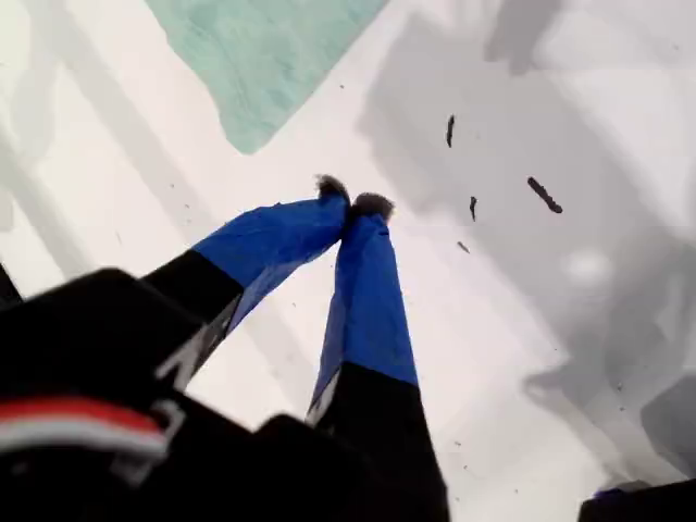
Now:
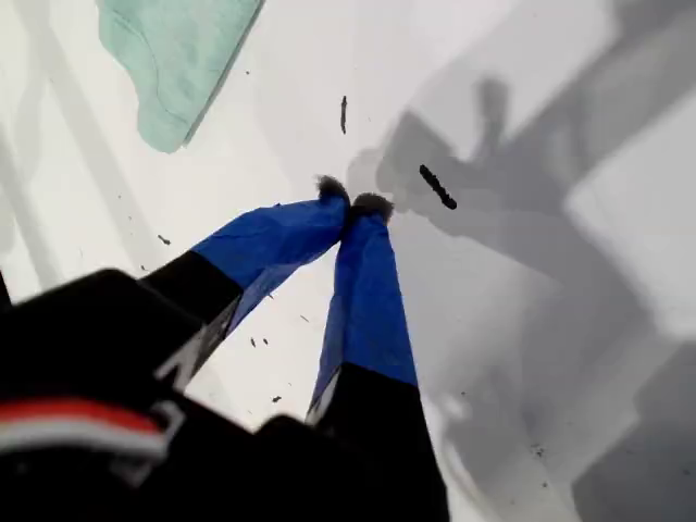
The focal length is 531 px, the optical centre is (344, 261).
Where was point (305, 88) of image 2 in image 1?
[409, 106]
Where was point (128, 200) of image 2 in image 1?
[185, 190]
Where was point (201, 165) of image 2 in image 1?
[282, 164]
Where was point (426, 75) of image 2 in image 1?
[540, 106]
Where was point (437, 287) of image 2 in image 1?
[536, 275]
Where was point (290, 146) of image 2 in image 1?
[389, 153]
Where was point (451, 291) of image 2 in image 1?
[550, 278]
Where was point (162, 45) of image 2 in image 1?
[244, 52]
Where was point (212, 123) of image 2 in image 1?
[298, 127]
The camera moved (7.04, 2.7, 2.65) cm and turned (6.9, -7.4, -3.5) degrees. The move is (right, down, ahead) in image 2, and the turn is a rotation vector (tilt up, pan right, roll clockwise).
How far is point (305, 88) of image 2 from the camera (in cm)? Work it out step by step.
In image 1: (409, 106)
Lens distortion: small
Corrected for the turn = (409, 106) rotated by (-6.9, 7.4, 3.5) degrees = (485, 177)
Parallax in x = 485 − 305 = 180 px
Pixels from centre = 485 − 344 = 141 px
Depth = (focal length × move right − pixels from centre × move ahead) ÷ parallax = (531 × 7.04 − 141 × 2.65) ÷ 180 = (3738.24 − 373.65) ÷ 180 = 3364.59 ÷ 180 = 18.7 cm
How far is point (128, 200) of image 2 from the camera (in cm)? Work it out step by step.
In image 1: (185, 190)
Lens distortion: small
Corrected for the turn = (185, 190) rotated by (-6.9, 7.4, 3.5) degrees = (261, 248)
Parallax in x = 261 − 128 = 133 px
Pixels from centre = 261 − 344 = -83 px
Depth = (focal length × move right − pixels from centre × move ahead) ÷ parallax = (531 × 7.04 − (-83) × 2.65) ÷ 133 = (3738.24 − (-219.95)) ÷ 133 = 3958.19 ÷ 133 = 29.8 cm
